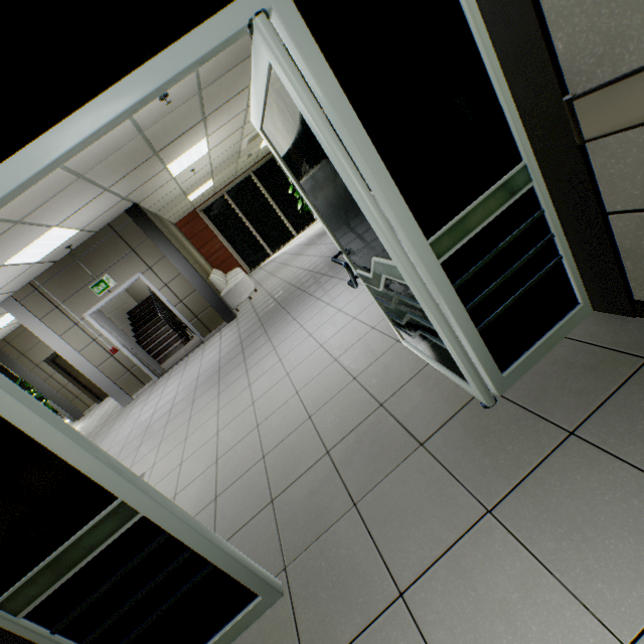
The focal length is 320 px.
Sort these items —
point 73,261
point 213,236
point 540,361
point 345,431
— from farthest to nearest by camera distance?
point 213,236 → point 73,261 → point 345,431 → point 540,361

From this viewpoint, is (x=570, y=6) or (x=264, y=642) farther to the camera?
(x=264, y=642)

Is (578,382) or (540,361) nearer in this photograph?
(578,382)

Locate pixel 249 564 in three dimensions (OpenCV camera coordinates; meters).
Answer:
(-0.36, 1.18, 1.57)

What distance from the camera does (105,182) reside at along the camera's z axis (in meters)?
5.00

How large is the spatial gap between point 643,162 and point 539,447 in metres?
1.21

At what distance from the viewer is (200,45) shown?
105cm

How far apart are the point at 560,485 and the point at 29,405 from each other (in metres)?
2.03

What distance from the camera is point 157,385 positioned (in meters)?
7.44

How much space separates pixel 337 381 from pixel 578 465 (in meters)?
1.82

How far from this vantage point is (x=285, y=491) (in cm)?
221

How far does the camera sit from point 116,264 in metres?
7.10

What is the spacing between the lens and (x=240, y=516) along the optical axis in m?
2.28

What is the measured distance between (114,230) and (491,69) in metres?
7.70

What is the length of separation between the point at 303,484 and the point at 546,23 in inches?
101

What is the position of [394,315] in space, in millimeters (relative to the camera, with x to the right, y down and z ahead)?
(525, -47, 2316)

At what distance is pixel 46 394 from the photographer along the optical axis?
10328 millimetres

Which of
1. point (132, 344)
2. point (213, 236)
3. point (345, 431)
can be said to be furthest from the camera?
point (213, 236)

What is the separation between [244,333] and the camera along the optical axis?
20.8 ft

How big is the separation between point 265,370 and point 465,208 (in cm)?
321

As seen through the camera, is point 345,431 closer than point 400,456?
No

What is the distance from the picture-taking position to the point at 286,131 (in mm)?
1613

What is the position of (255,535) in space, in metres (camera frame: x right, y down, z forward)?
(-0.43, 1.37, 2.06)
